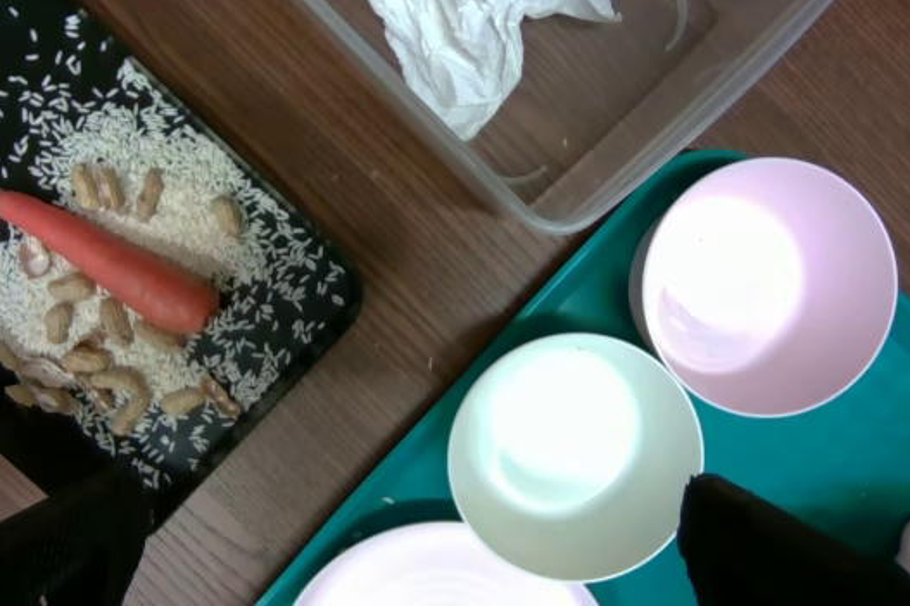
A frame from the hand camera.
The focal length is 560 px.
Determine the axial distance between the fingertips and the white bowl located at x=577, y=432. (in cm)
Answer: Around 16.3 cm forward.
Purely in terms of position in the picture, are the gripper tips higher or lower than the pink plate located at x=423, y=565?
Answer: In the picture, the gripper tips appear higher than the pink plate located at x=423, y=565.
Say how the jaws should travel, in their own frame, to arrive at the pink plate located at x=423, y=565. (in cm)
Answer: In the end effector's own frame, reaching the pink plate located at x=423, y=565 takes a move of 0.5 cm right, 19.4 cm down and 13.9 cm forward.
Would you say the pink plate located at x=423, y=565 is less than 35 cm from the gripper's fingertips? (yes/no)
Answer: Yes.
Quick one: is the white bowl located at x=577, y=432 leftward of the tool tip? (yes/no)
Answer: No.
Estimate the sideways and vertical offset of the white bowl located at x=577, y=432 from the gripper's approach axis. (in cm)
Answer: It's 8.5 cm right and 12.2 cm down in the gripper's frame.
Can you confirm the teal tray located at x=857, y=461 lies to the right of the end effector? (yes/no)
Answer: Yes.
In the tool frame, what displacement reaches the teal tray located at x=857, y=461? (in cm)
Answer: The hand-frame displacement from the fingertips to the teal tray located at x=857, y=461 is 24.5 cm right, 14.5 cm down and 16.6 cm forward.
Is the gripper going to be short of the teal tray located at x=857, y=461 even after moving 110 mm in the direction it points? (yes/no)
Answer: Yes.
